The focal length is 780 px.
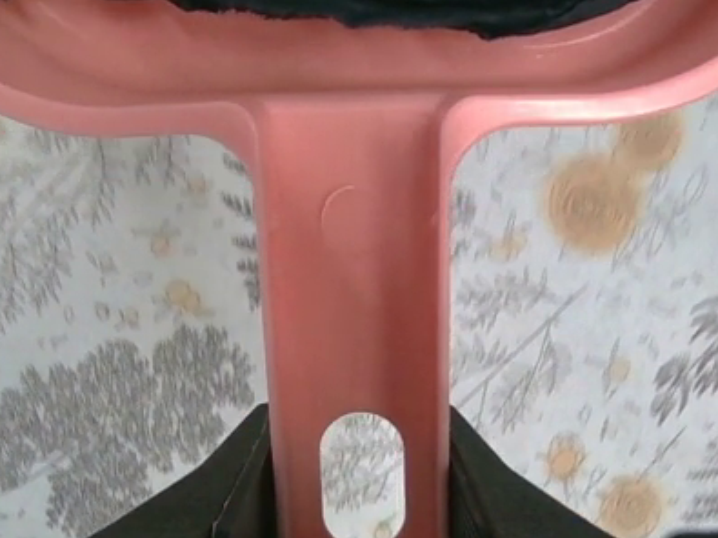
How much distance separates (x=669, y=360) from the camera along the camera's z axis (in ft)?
1.166

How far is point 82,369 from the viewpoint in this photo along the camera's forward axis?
1.193 ft

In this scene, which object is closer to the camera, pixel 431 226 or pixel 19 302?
pixel 431 226

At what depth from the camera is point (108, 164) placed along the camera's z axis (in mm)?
371

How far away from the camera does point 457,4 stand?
0.389ft

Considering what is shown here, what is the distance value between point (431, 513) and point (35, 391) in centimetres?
29.8

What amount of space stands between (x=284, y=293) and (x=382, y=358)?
0.017 m

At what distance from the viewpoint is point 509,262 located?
36.1cm

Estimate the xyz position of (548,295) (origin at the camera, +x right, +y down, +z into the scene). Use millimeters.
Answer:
(87, 13, 360)

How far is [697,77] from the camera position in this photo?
4.04 inches

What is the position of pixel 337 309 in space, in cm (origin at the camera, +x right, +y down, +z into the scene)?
(-0.3, 0.6, 10.9)

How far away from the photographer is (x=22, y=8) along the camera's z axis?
4.83 inches

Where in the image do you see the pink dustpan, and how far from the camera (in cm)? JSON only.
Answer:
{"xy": [351, 233], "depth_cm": 10.7}

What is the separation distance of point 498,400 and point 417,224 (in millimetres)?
265

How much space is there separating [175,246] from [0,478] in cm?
13.6

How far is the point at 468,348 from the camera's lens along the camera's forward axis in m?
0.359

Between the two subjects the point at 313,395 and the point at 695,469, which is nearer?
the point at 313,395
